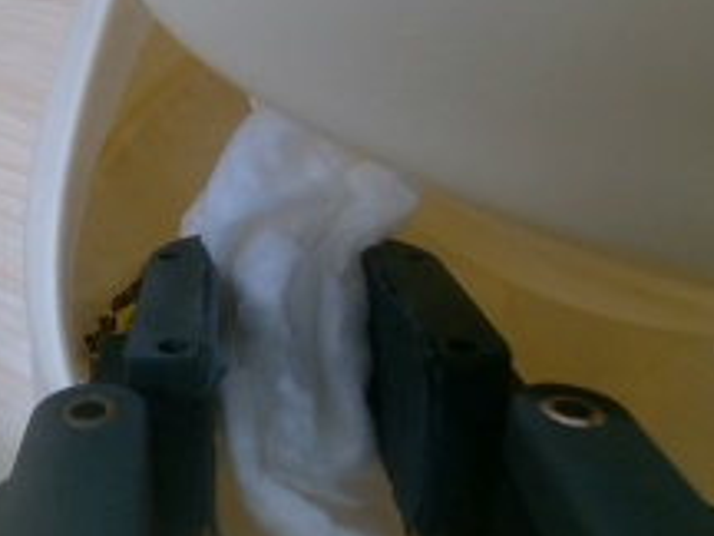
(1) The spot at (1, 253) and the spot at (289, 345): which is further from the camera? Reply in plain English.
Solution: I think the spot at (1, 253).
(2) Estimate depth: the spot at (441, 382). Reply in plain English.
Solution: About 3.0 inches.
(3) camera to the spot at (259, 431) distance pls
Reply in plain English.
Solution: Looks like 3.8 inches.
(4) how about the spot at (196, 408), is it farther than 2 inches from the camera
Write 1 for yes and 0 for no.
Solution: 1
